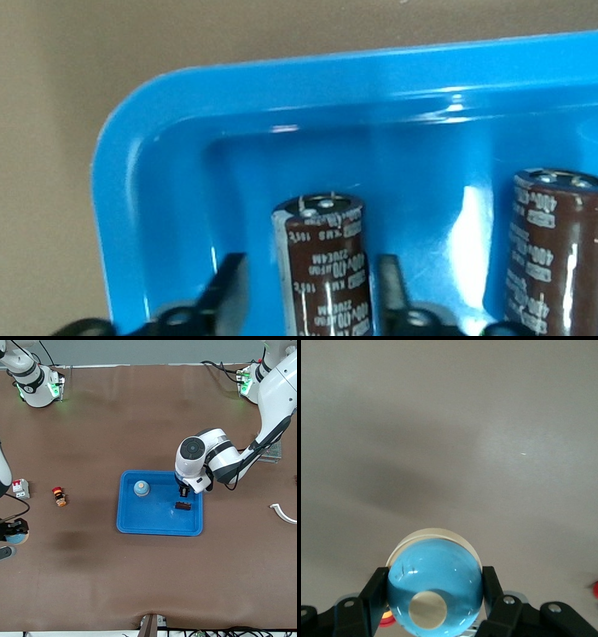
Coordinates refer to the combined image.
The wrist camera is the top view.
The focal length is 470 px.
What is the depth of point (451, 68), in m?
0.127
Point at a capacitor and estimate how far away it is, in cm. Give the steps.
Position in the image: (326, 234)
Edges: (280, 283), (368, 272)
Size in the image = sqrt((368 - 280)^2 + (283 - 272)^2) = 89 px
True size: about 2.7 cm
Distance from the camera = focal length * true size / size in the image = 470 * 2.7 / 89 = 14.3 cm
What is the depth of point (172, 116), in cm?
13.5
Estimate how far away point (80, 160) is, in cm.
17.2
